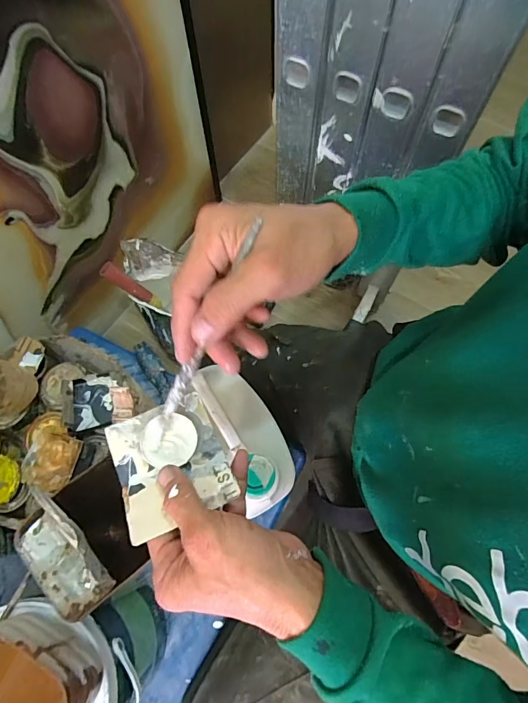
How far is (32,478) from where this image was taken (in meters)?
0.500

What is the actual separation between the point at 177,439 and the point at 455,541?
211 mm

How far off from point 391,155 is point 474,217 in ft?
0.916

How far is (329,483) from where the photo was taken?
49.3cm

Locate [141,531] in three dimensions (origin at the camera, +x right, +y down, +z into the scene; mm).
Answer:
(-81, 119, 266)

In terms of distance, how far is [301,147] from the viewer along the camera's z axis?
597mm

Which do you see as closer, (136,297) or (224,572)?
(224,572)

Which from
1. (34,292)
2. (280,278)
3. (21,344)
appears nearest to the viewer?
(280,278)

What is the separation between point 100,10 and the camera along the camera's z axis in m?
0.492

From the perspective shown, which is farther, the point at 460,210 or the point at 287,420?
the point at 287,420

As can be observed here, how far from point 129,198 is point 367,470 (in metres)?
0.593

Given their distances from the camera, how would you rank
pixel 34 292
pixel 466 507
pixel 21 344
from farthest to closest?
pixel 34 292
pixel 21 344
pixel 466 507

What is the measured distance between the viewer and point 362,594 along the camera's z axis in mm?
259

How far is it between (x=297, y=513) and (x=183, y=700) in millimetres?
302

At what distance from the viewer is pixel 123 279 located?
2.198 ft

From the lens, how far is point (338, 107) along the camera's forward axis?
52.0 centimetres

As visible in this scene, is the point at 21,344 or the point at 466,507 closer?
the point at 466,507

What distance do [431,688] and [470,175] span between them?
345 mm

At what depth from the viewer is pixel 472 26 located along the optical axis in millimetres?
381

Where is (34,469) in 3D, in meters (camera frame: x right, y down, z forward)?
(-0.287, 0.148, 0.503)

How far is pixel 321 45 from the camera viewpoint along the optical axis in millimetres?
462

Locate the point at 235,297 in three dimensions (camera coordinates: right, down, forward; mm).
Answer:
(-15, -29, 219)

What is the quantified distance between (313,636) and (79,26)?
25.71 inches
